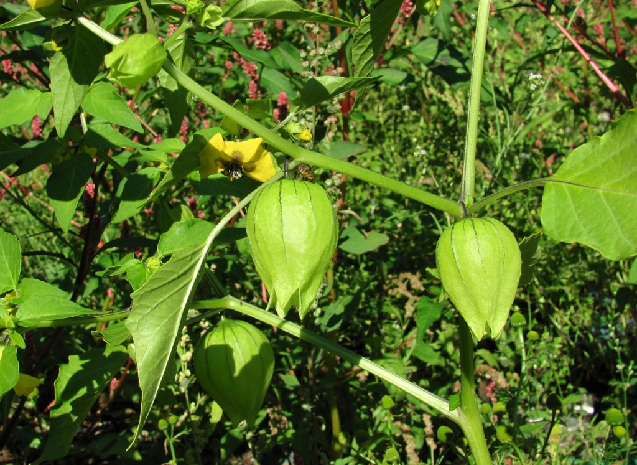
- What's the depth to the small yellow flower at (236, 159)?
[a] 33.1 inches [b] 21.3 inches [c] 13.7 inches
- c
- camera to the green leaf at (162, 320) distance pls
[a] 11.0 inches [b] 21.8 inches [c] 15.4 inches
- a
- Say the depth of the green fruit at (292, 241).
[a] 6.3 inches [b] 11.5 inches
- b
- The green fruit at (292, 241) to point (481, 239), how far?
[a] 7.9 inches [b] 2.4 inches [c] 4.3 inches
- b
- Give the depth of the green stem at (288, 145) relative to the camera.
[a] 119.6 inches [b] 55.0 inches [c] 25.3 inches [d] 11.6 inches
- d
